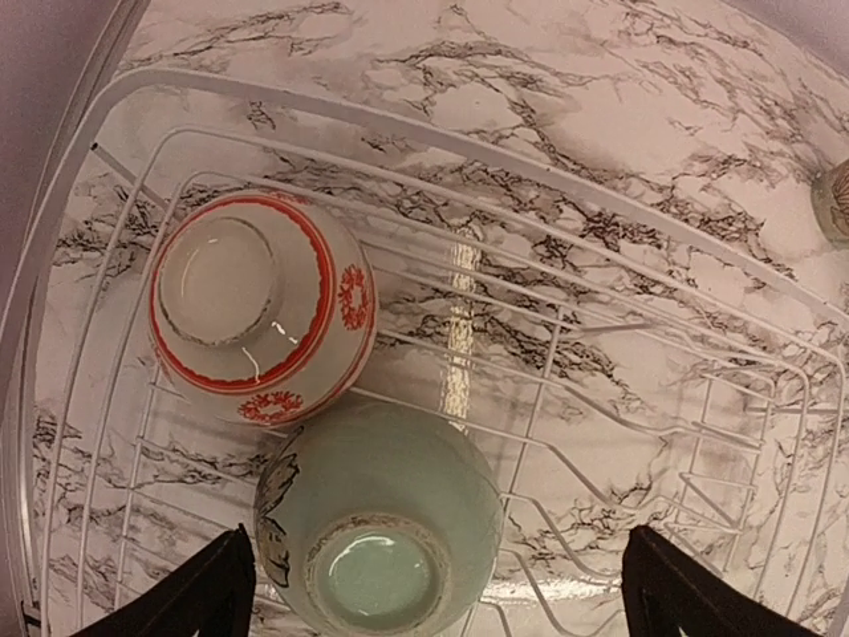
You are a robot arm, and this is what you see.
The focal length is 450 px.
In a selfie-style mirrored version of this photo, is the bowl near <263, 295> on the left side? No
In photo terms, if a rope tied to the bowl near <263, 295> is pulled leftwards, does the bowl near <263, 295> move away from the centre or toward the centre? Away from the centre
